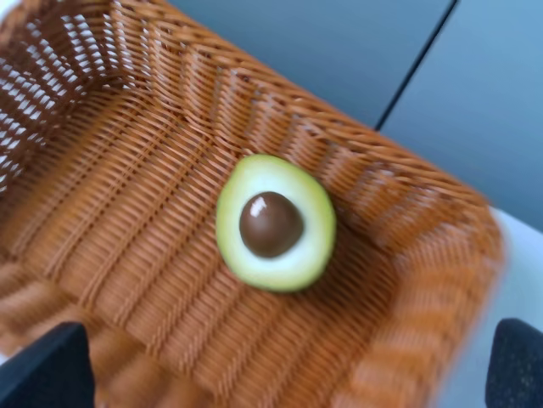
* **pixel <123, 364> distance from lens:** 10.6 inches
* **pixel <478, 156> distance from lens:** 19.5 inches
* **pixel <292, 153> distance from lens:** 11.6 inches
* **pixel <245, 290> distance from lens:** 11.7 inches
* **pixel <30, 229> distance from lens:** 11.7 inches
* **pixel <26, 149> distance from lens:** 12.1 inches
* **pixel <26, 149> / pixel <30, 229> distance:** 1.9 inches
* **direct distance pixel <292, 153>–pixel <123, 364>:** 5.7 inches
